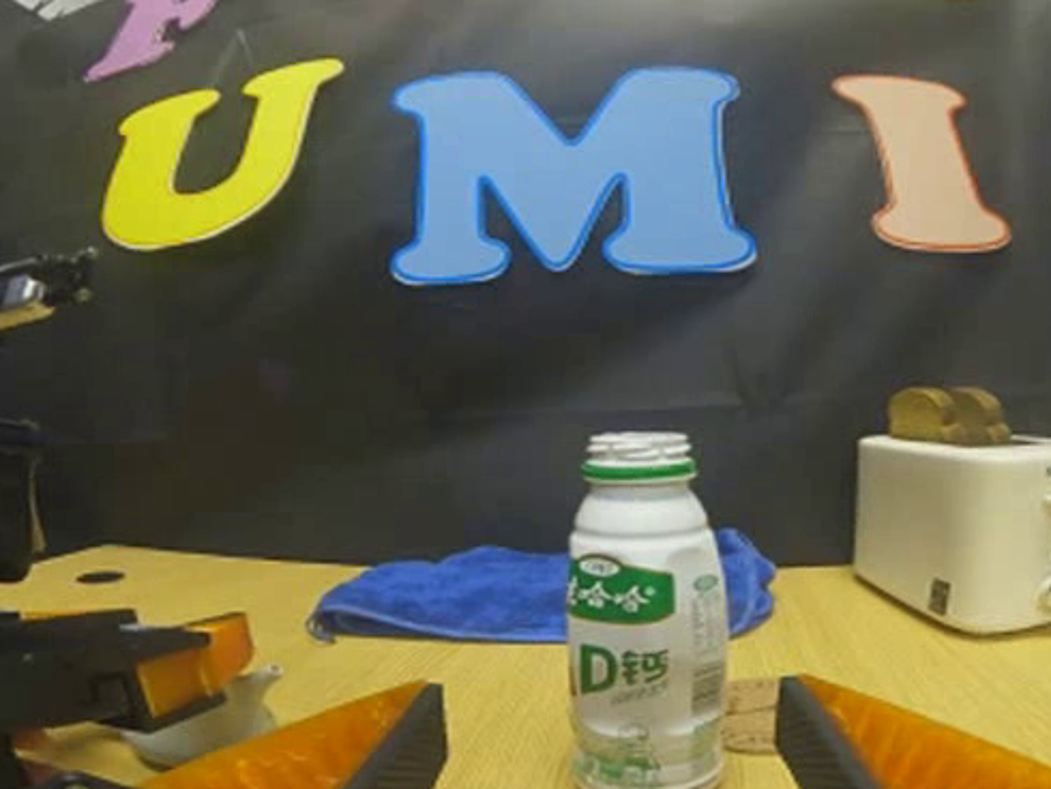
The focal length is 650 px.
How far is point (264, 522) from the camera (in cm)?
65.7
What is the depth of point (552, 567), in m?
0.554
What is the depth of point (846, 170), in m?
0.560
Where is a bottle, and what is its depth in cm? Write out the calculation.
Position in the image: (646, 631)
Endpoints: (565, 622), (728, 622)
Span in pixels = 728 - 565 = 163 px
True span ≈ 6.2 cm
Distance = focal length × true span / span in pixels = 650 × 6.2 / 163 = 24.7 cm
